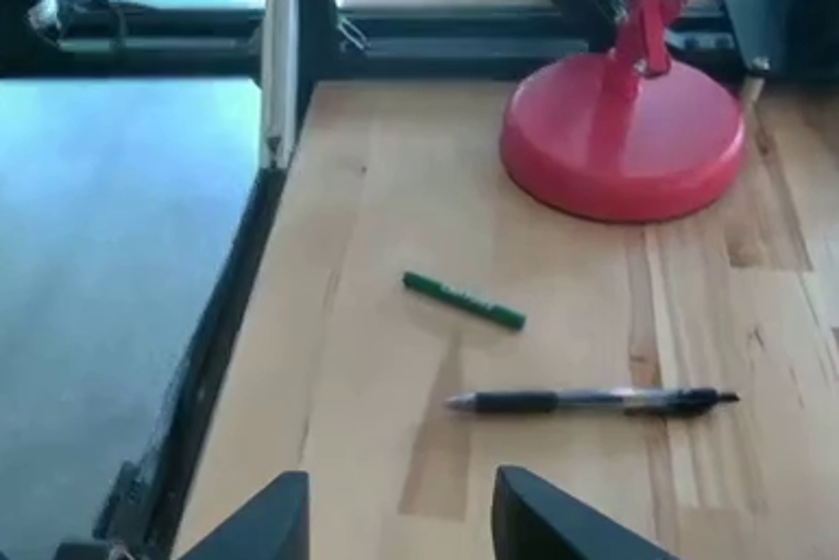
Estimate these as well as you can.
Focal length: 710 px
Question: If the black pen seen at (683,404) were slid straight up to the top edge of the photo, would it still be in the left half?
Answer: No.

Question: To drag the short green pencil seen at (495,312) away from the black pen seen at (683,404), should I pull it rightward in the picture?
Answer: No.

